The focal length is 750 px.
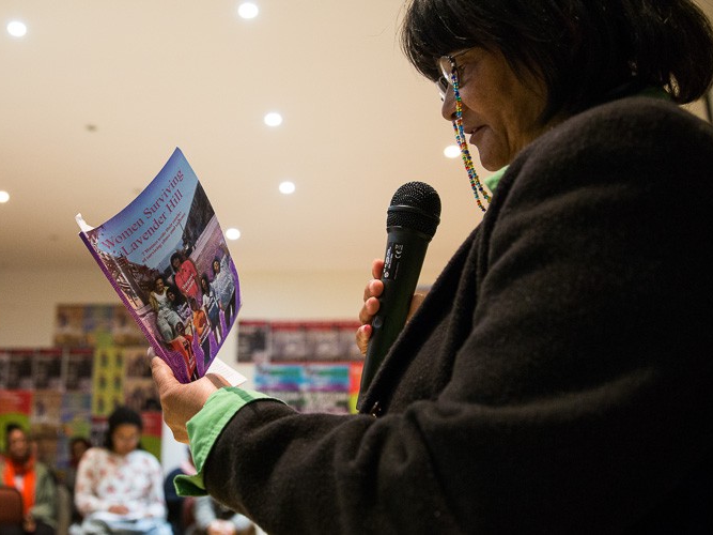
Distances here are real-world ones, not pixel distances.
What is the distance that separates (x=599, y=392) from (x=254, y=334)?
781 centimetres

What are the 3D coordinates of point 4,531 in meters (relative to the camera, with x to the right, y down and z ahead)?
(-2.85, 2.13, 6.06)

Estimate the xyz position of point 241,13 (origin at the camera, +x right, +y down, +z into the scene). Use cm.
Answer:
(-58, -127, 376)

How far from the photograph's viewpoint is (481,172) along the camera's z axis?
5.88 meters

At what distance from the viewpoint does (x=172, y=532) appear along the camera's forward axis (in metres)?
6.08

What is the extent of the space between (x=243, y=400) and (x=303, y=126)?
14.5 ft

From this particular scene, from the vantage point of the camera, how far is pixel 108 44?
13.2ft

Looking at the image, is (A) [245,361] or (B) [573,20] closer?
(B) [573,20]

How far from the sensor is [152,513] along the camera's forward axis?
5645 millimetres

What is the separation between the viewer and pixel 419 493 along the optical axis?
0.53m

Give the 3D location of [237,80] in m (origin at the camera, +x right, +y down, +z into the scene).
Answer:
(-0.70, -1.09, 4.39)

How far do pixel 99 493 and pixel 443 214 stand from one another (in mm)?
3552

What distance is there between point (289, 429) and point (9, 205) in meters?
6.59

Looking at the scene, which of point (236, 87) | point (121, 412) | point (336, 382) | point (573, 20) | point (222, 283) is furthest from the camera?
point (336, 382)

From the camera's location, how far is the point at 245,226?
22.8 feet

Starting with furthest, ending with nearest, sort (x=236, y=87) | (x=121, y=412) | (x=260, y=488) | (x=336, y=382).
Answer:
1. (x=336, y=382)
2. (x=121, y=412)
3. (x=236, y=87)
4. (x=260, y=488)

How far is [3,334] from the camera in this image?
8437mm

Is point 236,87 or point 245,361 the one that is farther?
point 245,361

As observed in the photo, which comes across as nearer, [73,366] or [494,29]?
[494,29]

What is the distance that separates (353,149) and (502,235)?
4778 mm

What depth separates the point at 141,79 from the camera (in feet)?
14.4

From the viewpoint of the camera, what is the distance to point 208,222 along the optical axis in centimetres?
98

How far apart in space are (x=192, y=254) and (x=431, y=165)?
4763 millimetres
